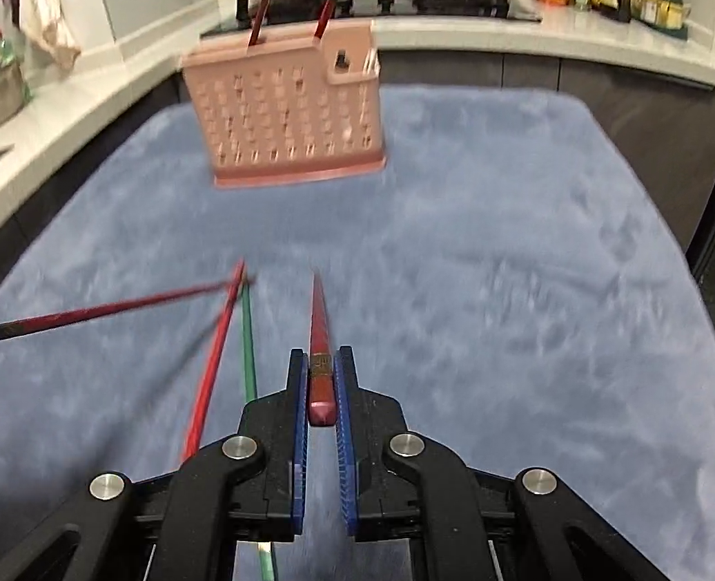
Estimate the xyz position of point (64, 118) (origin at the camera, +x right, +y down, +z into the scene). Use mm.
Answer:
(-474, -275, 534)

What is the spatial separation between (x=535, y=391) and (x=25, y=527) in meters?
0.353

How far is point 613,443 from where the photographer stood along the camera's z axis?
0.707 ft

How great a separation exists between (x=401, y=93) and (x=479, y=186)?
0.251m

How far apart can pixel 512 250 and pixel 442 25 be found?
1.891ft

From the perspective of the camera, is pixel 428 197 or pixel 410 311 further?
pixel 428 197

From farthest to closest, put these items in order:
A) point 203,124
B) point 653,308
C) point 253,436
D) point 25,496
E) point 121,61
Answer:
1. point 121,61
2. point 203,124
3. point 653,308
4. point 25,496
5. point 253,436

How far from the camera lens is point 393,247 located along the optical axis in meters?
0.348

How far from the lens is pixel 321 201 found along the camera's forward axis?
0.401m

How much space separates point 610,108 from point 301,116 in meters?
0.713

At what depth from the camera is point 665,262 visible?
308mm

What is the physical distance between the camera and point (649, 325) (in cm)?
26.9

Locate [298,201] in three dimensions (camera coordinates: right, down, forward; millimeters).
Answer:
(-57, -86, 405)

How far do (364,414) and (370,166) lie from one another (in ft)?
1.205

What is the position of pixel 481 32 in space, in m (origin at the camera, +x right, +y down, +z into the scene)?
(0.238, -0.463, 0.655)

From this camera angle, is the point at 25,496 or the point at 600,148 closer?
the point at 25,496

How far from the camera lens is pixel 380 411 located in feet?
0.317

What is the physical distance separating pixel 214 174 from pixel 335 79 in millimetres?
169

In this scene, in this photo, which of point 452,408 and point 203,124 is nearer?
point 452,408

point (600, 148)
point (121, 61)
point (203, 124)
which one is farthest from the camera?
point (121, 61)

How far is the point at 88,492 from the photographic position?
2.36 inches

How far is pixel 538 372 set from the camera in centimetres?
25.8

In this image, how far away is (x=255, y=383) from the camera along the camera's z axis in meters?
0.271
